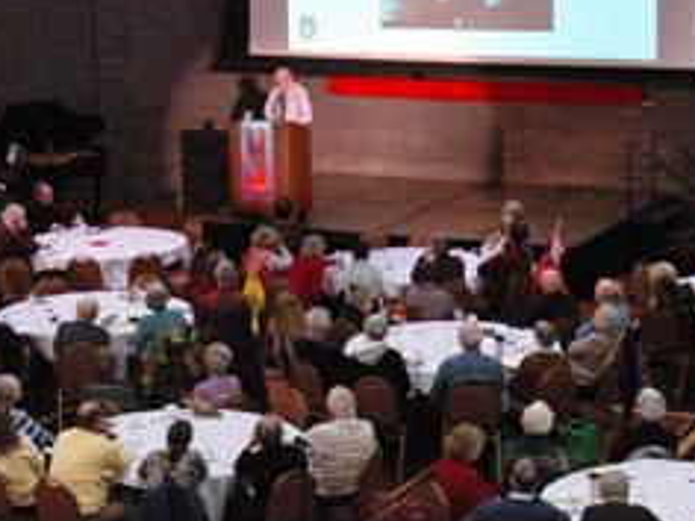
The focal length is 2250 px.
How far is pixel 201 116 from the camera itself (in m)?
26.5

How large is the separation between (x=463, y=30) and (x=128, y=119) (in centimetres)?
509

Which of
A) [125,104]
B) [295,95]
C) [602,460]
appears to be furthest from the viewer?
[125,104]

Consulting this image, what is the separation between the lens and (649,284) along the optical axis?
58.5ft

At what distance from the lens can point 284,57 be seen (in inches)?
987

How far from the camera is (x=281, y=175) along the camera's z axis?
895 inches

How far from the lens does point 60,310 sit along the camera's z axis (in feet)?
58.1

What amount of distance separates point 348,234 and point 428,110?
3204 millimetres

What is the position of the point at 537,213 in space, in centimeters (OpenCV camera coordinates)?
(192, -47, 2284)

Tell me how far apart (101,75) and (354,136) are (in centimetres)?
349

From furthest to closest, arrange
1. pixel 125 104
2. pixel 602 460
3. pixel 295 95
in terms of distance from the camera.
pixel 125 104 > pixel 295 95 > pixel 602 460

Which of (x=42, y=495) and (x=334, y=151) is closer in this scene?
(x=42, y=495)

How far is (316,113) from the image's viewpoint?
25.8 m

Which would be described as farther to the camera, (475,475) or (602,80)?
(602,80)

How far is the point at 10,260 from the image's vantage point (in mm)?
18950

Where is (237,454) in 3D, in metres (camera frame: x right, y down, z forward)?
(-0.68, 1.20, 13.81)

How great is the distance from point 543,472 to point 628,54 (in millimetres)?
10338

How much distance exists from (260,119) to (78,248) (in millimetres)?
3639

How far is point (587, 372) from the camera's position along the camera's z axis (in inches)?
614

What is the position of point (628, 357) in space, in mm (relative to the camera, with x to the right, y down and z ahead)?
(2011, 697, 16180)

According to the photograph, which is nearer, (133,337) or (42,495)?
(42,495)

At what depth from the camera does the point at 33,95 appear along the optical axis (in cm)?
2759

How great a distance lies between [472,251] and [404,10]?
13.6 feet
